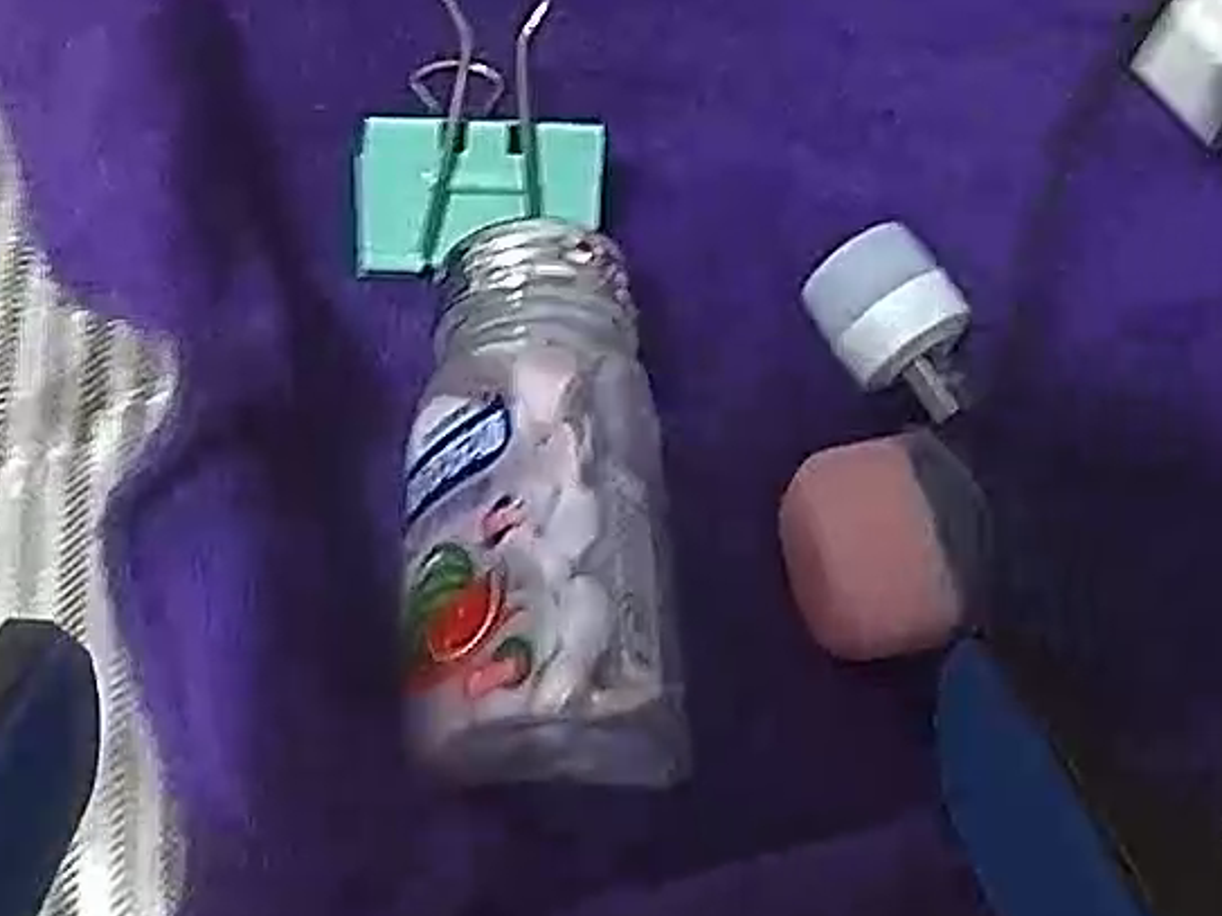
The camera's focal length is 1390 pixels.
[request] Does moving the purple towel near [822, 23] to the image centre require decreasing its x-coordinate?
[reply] Yes.
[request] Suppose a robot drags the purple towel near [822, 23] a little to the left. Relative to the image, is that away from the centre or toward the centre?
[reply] Toward the centre.
